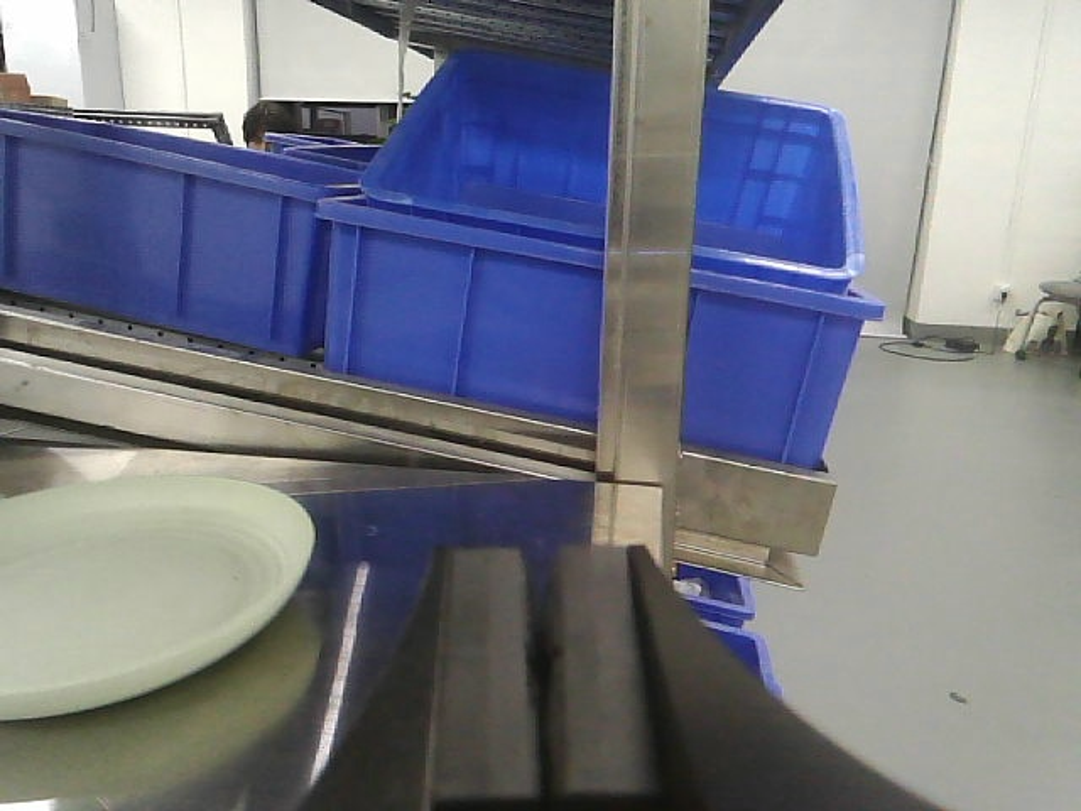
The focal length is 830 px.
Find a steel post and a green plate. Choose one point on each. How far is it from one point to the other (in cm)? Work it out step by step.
Steel post: at (651, 254), depth ≈ 59.5 cm
Green plate: at (137, 592), depth ≈ 44.7 cm
Difference in the image plane ≈ 35.5 cm
Depth difference = 59.5 − 44.7 = 14.8 cm
Total distance = √(difference in the image plane² + depth difference²) = √(35.5² + 14.8²) = 38.5 cm
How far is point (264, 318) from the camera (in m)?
0.821
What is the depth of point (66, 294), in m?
0.845
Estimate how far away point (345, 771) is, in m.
0.075
